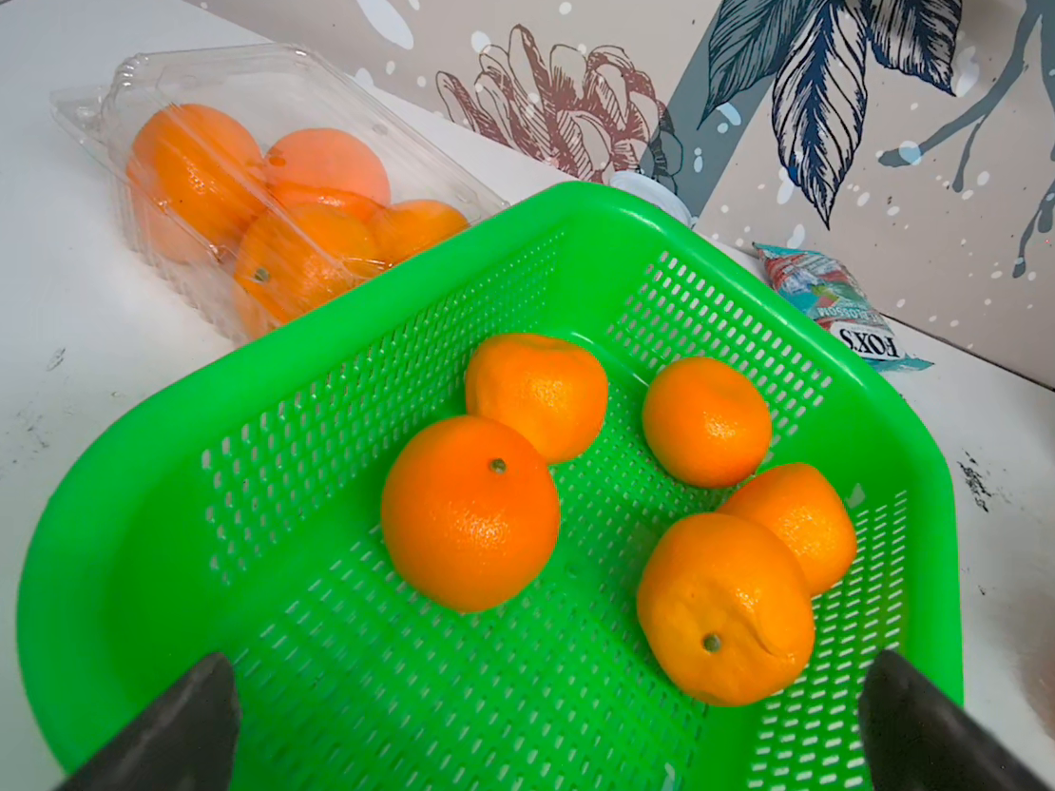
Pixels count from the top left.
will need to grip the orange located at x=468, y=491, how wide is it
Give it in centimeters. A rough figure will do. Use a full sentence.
The true width of the orange located at x=468, y=491 is 7 centimeters.

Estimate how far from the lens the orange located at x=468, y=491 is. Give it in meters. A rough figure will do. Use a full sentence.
Seen from the camera, the orange located at x=468, y=491 lies at a depth of 0.25 meters.

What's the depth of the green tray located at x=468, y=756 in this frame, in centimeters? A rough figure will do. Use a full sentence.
The distance between the lens and the green tray located at x=468, y=756 is 24 centimeters.

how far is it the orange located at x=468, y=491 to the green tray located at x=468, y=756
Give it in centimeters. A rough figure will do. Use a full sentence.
The vector from the orange located at x=468, y=491 to the green tray located at x=468, y=756 has a length of 9 centimeters.

